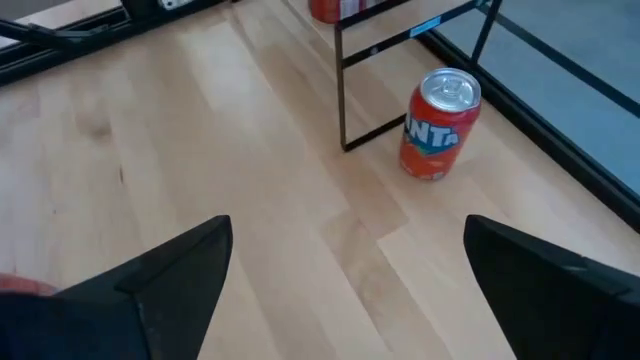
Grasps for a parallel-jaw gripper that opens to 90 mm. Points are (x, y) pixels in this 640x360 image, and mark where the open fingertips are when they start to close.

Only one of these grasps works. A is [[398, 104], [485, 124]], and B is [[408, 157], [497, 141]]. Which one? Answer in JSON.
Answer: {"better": "A", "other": "misses"}

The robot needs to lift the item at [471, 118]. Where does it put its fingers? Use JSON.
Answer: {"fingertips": [[399, 102], [485, 125]]}

